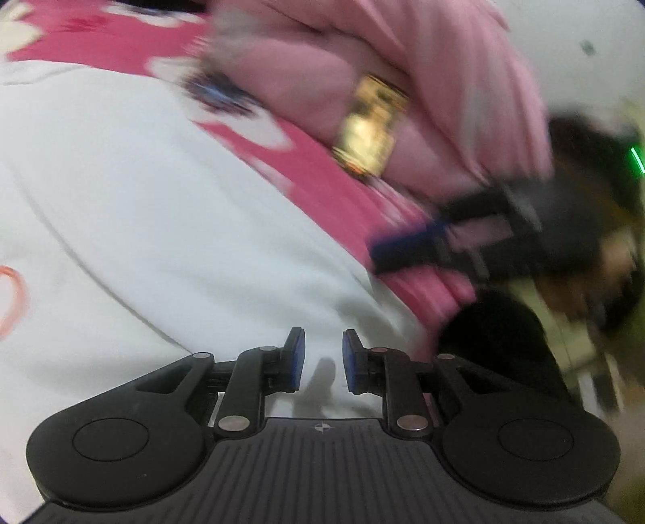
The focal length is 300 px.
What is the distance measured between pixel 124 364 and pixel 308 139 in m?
0.35

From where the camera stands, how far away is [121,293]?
0.16 metres

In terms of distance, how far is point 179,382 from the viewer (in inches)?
3.01

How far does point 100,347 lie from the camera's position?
0.435 ft

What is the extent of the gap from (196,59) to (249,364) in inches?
20.43

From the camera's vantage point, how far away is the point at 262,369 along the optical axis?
0.295ft

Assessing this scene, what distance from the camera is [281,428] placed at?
0.06m

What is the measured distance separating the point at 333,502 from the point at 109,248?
20.3cm

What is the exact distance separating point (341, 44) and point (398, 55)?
7.6 cm

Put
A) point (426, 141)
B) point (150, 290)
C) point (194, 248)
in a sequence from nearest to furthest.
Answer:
point (150, 290), point (194, 248), point (426, 141)

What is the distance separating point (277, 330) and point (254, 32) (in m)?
0.35

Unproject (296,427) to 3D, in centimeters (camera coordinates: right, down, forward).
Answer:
(-0.7, 3.6, 6.1)

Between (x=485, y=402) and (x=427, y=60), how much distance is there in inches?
15.71

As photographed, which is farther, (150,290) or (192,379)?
(150,290)

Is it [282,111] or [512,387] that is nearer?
[512,387]

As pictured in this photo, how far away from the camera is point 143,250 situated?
0.598 feet

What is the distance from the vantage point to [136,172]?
0.694 ft

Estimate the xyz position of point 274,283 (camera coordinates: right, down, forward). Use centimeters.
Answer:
(-4.1, 1.3, 22.9)

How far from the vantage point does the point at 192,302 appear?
0.19m

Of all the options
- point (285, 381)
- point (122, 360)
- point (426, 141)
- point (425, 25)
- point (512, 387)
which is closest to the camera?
point (512, 387)

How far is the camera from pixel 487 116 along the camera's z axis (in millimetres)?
349

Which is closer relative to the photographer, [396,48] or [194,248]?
[194,248]

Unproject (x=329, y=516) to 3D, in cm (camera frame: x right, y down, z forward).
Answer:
(0.0, 4.0, 3.5)
